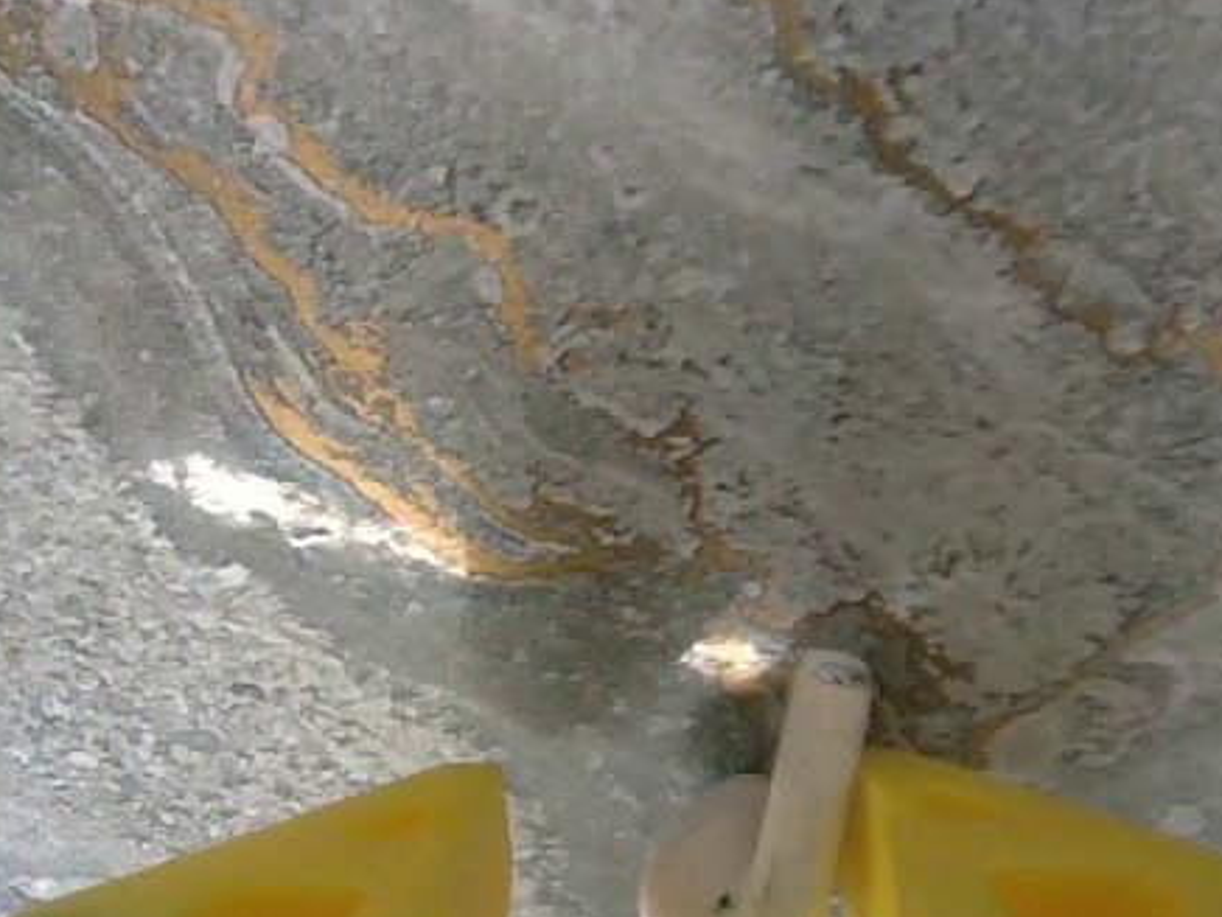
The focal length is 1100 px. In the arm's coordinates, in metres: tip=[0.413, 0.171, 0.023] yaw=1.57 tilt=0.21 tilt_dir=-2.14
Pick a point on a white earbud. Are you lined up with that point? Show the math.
White earbud: pixel (763, 853)
Spot straight below the gripper: (679, 790)
Gap right in the picture ~ 0.007 m
Gap up in the picture ~ -0.002 m
Picture right, in the arm's axes = (cos(yaw), sin(yaw)) = (cos(1.57), sin(1.57)) = (0.001, 1.000)
Picture up, in the arm's axes = (-sin(yaw), cos(yaw)) = (-1.000, 0.001)
Move = gap right * picture right + gap up * picture up = 0.007 * (0.001, 1.000) + (-0.002) * (-1.000, 0.001) = (0.002, 0.007) m
Goal = tip + move = (0.413, 0.171) + (0.002, 0.007) = (0.415, 0.178) m
Length of the move = sqrt(0.002**2 + 0.007**2) = 0.007 m
Lined up (within 0.02 m)? 0.007 < 0.02, so yes
